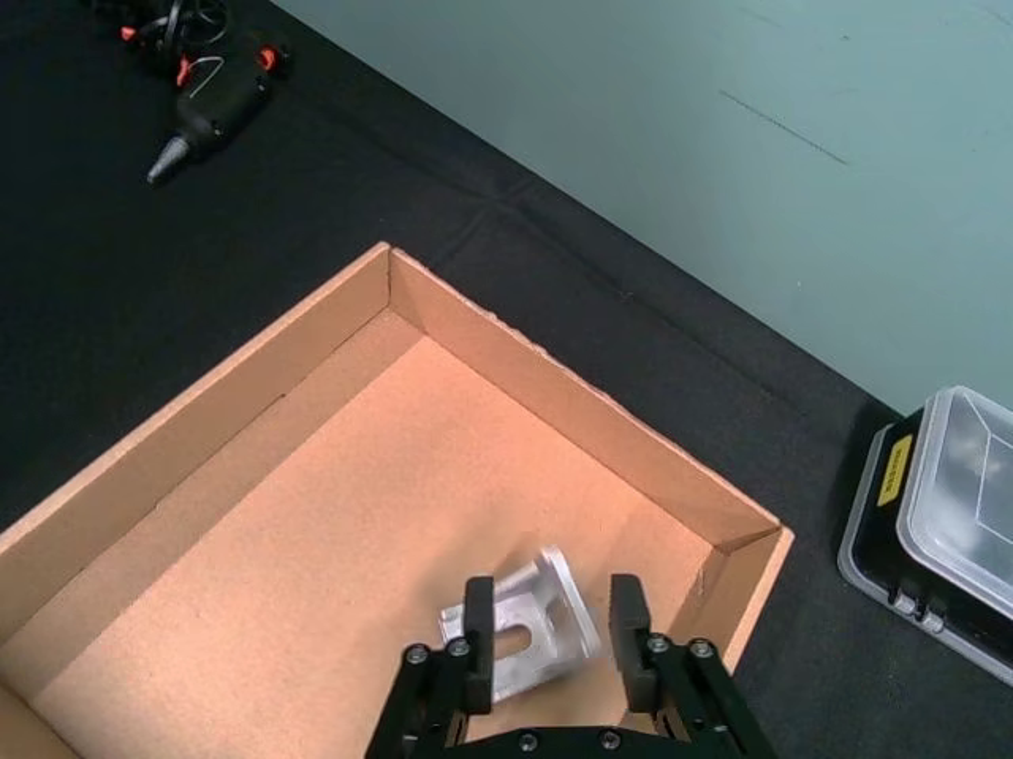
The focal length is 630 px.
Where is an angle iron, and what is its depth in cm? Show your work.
Pixel: (538, 633)
Edge pixels: (506, 578), (551, 679)
Size in pixels = sqrt((551 - 506)^2 + (679 - 578)^2) = 111 px
Real size ≈ 3.8 cm
Distance from the camera = focal length * real size / size in pixels = 630 * 3.8 / 111 = 21.6 cm
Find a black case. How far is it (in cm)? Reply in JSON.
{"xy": [950, 506], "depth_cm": 23.9}
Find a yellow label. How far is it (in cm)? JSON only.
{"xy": [896, 470], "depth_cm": 26.9}
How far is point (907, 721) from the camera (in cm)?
24.4
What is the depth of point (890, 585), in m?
0.255
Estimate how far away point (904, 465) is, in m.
0.266
